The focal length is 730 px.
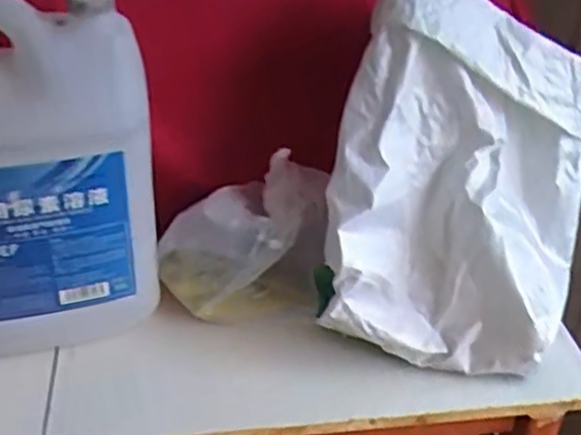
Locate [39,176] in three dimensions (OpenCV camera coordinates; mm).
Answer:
(-218, -36, 654)

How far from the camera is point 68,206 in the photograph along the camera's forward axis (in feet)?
2.246

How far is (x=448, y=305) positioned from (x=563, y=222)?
0.195 metres

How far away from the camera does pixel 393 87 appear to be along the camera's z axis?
0.739 metres

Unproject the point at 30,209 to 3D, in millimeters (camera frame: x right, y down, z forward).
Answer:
(-233, -7, 674)

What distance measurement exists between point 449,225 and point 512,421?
8.91 inches

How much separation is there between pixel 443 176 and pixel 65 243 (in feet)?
1.269

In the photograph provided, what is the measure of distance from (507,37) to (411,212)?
0.208m

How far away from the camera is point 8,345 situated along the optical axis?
0.776 metres

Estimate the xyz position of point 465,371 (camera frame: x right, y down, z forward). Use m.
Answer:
(0.190, 0.168, 0.786)

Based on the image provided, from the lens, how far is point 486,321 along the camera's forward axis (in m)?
0.756

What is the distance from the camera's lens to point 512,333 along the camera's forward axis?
2.461 ft

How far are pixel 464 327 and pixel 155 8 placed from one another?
45.7 cm

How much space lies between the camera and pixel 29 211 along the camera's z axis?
67.5 centimetres

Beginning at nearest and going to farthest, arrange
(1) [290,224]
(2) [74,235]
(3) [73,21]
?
(3) [73,21]
(2) [74,235]
(1) [290,224]

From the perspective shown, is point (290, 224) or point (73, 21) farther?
point (290, 224)

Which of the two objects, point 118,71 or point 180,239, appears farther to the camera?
point 180,239

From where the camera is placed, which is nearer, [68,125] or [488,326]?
[68,125]

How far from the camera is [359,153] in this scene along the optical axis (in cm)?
73.2

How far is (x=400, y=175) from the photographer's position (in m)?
0.742

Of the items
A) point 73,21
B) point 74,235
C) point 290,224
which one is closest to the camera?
point 73,21

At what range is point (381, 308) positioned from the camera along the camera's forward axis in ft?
2.498

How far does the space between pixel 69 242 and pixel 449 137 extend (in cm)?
39.5
